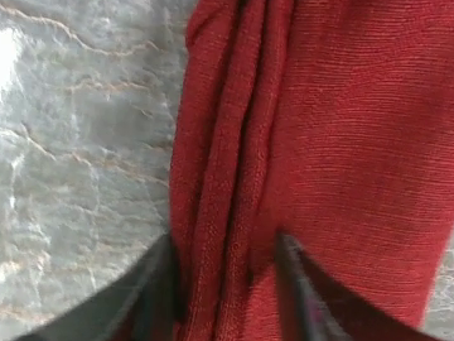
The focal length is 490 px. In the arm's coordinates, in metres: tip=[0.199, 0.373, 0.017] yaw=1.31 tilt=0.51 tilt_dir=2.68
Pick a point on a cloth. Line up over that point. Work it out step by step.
Cloth: at (363, 24)
Going straight down, the gripper lands at: (224, 245)
Offset right in the picture ≈ 0.038 m
Offset up in the picture ≈ 0.063 m
Picture right, in the arm's axes = (cos(yaw), sin(yaw)) = (cos(1.31), sin(1.31)) = (0.258, 0.966)
Picture up, in the arm's axes = (-sin(yaw), cos(yaw)) = (-0.966, 0.258)
Move = offset right · picture right + offset up · picture up = 0.038 · (0.258, 0.966) + 0.063 · (-0.966, 0.258) = (-0.051, 0.053) m
New position = tip + move = (0.199, 0.373) + (-0.051, 0.053) = (0.148, 0.426) m
Length of the move = √((-0.051)² + 0.053²) = 0.074 m
Lined up already (within 0.02 m)? 0.074 ≥ 0.02, so no
